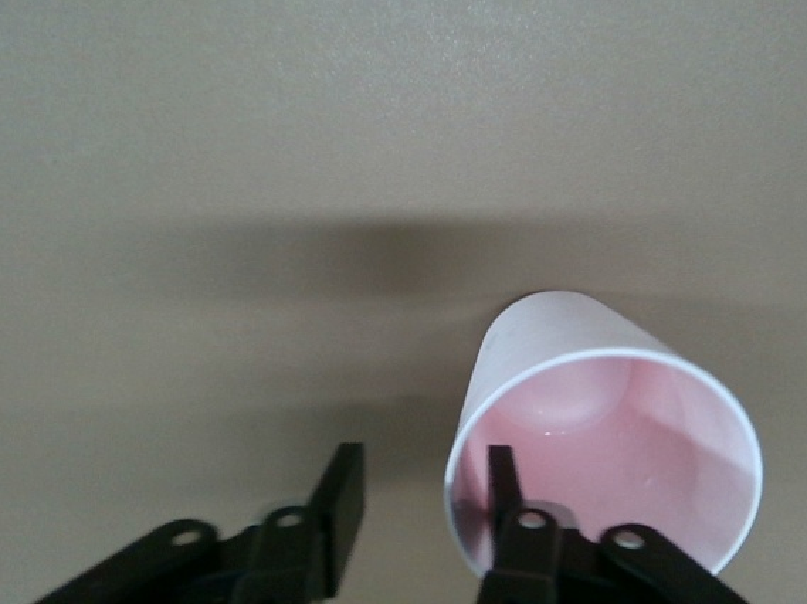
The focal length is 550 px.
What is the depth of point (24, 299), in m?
0.20
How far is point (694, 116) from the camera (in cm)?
19.2
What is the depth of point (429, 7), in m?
0.18
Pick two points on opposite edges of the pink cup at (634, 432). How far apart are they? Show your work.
Physical span: about 7.1 cm
Opposite edges: (457, 432), (753, 432)
Apparent span = 753 - 457 = 296 px
